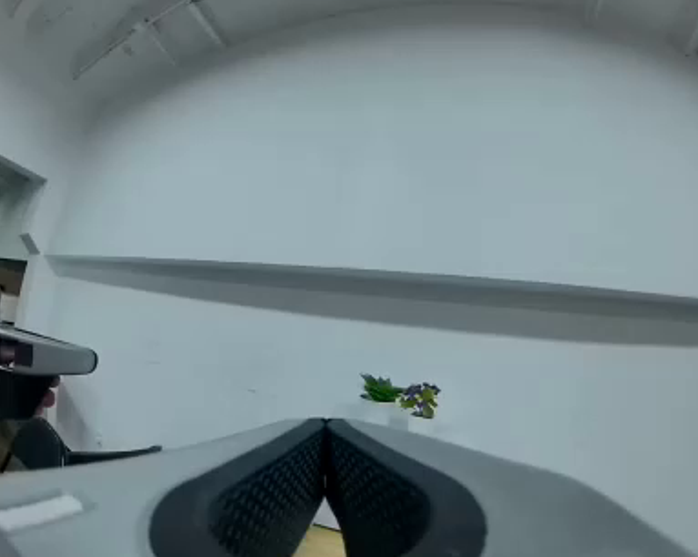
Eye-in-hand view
So how far away from us is pixel (343, 161) in this picture?

From where the picture was taken, pixel (343, 161) is about 0.981 m away.

How far is it from pixel (343, 161) over to pixel (148, 361)?

distance from pixel (343, 161) to pixel (148, 361) is roughly 1.342 m

Depth reading at pixel (148, 361)?

Along the camera's viewing axis, pixel (148, 361) is 1.184 m out.

How far is pixel (272, 288) located from pixel (123, 184)?

The Euclidean distance from pixel (272, 288) to pixel (123, 184) measures 1.251 m.

depth of pixel (272, 288)

The distance from the camera to pixel (272, 288) is 1.101 m.

Which is the more distant of pixel (250, 401) and pixel (123, 184)?

Comparing how far pixel (250, 401) and pixel (123, 184) are from the camera, the farther is pixel (123, 184).

the camera and pixel (409, 157) more than 0.4 m apart?

yep

